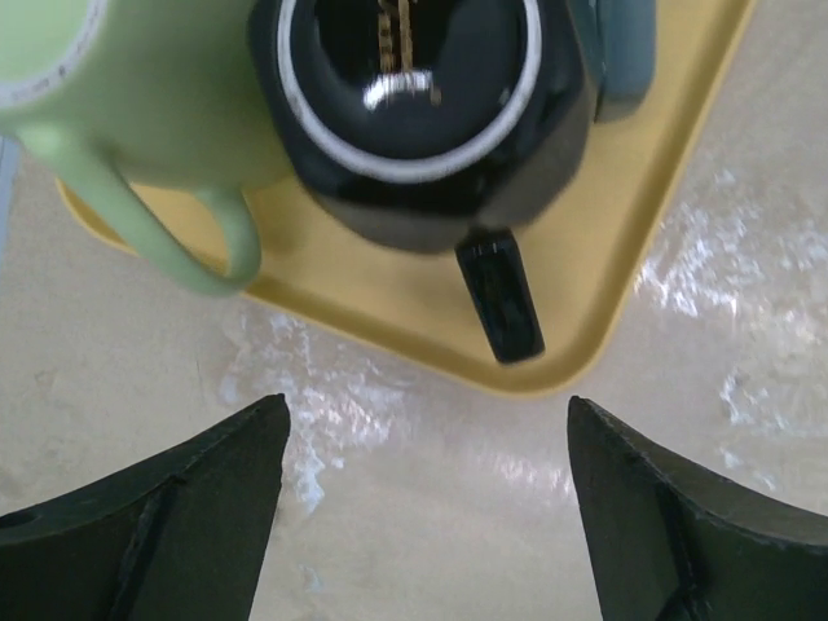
Q1. For a robot that picked up the light green mug seen at x=111, y=80, which way would it carry it to reach the yellow tray seen at x=386, y=296, left or right in the frame? Answer in JSON.
A1. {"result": "right"}

Q2. To get the yellow tray seen at x=386, y=296 to the light green mug seen at x=111, y=80, which way does it have to go in the frame: down or up? Answer in JSON.
A2. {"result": "up"}

Q3. Depth relative to the camera, the light green mug seen at x=111, y=80 vs the yellow tray seen at x=386, y=296: closer or farther? Answer in JSON.
A3. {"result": "closer"}

